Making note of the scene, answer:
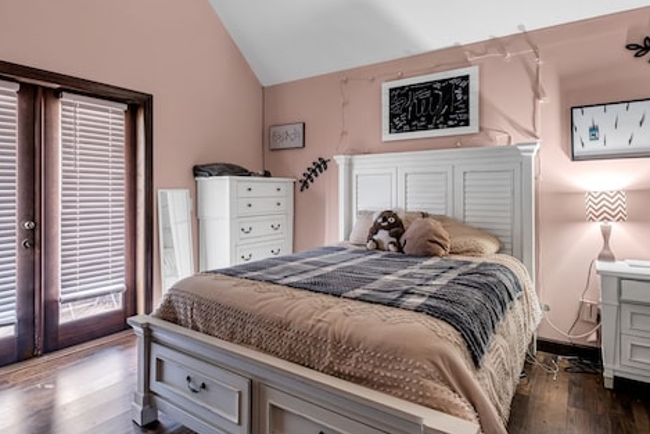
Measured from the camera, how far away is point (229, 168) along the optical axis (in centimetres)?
354

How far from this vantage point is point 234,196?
339 centimetres

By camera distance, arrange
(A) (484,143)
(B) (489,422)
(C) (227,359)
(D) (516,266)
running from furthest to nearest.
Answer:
(A) (484,143) → (D) (516,266) → (C) (227,359) → (B) (489,422)

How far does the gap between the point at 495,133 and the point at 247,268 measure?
2.21 meters

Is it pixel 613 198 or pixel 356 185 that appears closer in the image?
pixel 613 198

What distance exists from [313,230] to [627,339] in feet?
8.35

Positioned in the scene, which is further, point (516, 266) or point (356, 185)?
point (356, 185)

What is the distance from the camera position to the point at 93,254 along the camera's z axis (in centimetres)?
297

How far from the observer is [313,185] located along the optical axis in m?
3.99

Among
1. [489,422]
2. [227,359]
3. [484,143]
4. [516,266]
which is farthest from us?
[484,143]

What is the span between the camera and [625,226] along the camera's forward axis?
2664 mm

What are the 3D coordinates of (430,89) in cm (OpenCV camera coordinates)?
(90, -110, 330)

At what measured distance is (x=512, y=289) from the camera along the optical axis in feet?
7.07

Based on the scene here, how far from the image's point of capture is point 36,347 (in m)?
2.69

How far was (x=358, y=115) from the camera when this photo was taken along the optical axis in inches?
145

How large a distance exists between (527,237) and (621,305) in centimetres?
67

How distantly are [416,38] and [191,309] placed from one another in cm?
278

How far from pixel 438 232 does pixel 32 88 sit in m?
2.97

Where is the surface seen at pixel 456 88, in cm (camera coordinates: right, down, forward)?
(108, -107, 319)

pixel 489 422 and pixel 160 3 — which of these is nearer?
pixel 489 422

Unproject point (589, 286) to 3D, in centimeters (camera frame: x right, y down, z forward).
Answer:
(182, 46, 282)

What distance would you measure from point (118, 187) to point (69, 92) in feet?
2.66

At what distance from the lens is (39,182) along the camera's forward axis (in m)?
2.63
